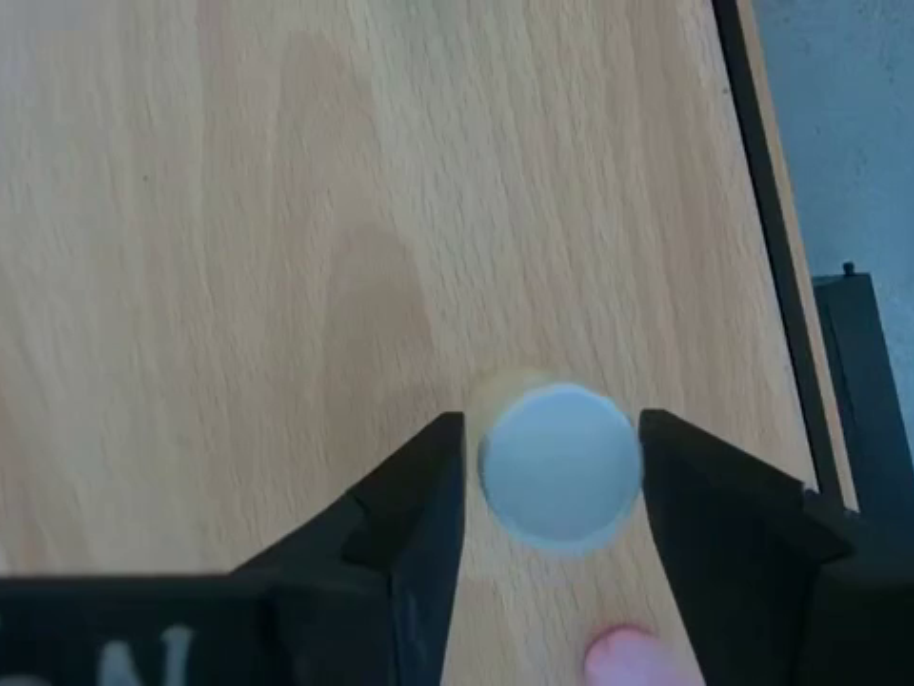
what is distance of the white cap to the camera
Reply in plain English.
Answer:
9.5 cm or so.
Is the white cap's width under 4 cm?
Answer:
Yes
